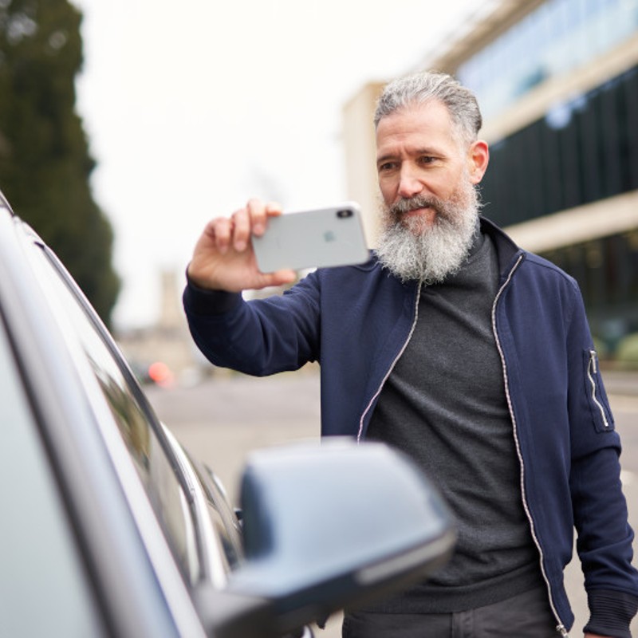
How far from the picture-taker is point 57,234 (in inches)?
874

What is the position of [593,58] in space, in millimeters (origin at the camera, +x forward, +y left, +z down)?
(26047, -8652, -8200)

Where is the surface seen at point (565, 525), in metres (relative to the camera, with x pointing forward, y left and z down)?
(1.84, -0.55, 0.46)

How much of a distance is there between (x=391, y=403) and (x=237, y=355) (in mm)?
370

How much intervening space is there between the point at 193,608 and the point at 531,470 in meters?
1.09

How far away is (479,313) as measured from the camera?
6.20 ft

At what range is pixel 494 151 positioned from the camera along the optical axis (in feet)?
107

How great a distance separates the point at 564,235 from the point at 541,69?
5.85 m

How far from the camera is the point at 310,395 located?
79.9 ft

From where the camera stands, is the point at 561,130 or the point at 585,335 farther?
the point at 561,130

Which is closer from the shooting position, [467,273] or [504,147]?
[467,273]

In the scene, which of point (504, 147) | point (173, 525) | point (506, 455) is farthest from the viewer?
point (504, 147)

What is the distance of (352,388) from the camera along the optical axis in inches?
73.2

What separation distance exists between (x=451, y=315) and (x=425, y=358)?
0.42 ft

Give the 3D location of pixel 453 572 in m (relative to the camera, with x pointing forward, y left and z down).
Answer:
(1.75, -0.28, 0.54)

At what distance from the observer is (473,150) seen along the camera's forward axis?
79.7 inches

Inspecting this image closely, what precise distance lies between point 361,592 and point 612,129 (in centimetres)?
2735

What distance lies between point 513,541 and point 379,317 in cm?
57

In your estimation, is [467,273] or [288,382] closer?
[467,273]

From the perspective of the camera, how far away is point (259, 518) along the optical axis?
840mm

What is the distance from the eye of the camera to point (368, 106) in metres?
41.4

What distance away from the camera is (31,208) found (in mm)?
21141

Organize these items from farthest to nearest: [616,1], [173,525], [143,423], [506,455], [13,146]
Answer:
1. [616,1]
2. [13,146]
3. [506,455]
4. [143,423]
5. [173,525]
